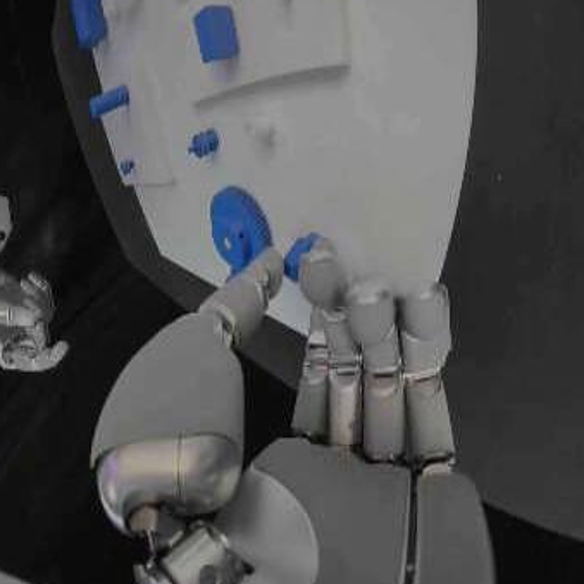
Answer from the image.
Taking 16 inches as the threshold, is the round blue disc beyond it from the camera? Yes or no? No.
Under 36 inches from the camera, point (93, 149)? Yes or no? Yes.
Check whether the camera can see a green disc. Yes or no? No.
